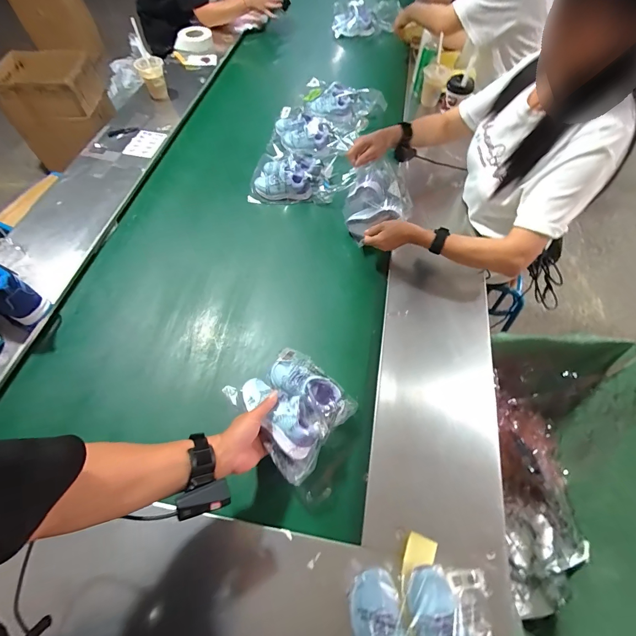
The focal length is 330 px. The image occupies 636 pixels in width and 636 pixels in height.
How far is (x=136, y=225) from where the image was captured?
3.155 feet

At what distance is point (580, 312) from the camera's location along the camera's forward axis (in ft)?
5.353

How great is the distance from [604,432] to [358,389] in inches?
30.50

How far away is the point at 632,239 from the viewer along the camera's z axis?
1.871 meters

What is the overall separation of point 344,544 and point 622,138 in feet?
2.930

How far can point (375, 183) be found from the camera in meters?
0.838

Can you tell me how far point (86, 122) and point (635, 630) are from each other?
8.947 feet

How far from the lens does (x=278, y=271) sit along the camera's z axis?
3.054 ft

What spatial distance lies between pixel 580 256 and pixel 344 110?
1539 mm

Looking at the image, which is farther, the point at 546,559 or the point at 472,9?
the point at 472,9

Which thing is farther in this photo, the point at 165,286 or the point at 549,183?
the point at 165,286

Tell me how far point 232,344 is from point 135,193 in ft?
2.072

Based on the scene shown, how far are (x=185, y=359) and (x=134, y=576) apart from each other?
1.286 feet

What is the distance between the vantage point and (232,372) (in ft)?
2.461

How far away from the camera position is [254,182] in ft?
3.329

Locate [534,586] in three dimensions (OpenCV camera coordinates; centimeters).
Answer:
(59.9, 74.2, 91.4)

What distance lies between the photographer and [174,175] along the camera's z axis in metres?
1.103

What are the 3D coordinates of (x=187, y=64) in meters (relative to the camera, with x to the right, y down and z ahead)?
(-0.548, -1.064, 1.387)

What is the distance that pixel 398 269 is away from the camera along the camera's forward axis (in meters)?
0.933

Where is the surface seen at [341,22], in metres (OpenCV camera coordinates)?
(0.123, -1.520, 1.700)

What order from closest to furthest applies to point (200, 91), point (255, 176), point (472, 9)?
point (255, 176), point (472, 9), point (200, 91)

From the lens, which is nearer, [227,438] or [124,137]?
[227,438]

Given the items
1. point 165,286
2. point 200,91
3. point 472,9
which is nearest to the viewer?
point 165,286
